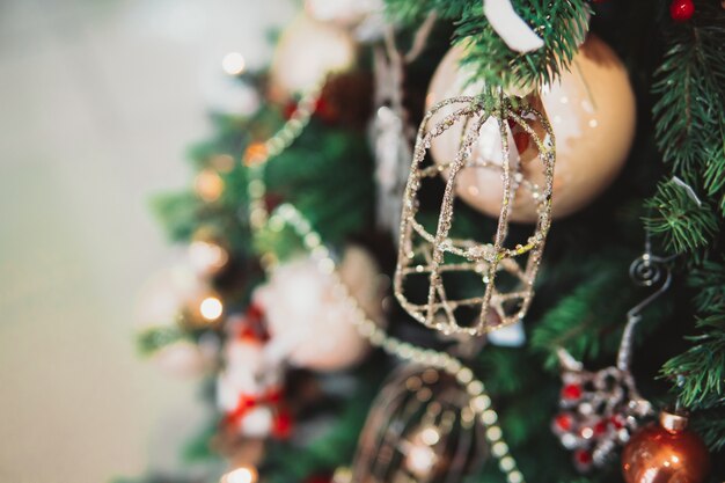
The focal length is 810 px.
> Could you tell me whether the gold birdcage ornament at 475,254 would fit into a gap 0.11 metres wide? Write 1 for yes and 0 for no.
1
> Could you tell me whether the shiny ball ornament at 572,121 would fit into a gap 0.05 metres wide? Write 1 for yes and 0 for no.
0
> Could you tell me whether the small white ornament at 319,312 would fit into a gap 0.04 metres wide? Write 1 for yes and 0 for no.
0
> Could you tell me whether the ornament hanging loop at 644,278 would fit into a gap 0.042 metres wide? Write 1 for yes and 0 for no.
1
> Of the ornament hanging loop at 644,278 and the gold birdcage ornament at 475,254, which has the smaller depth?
Going with the gold birdcage ornament.
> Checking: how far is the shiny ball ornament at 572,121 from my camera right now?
Around 34.9 centimetres.
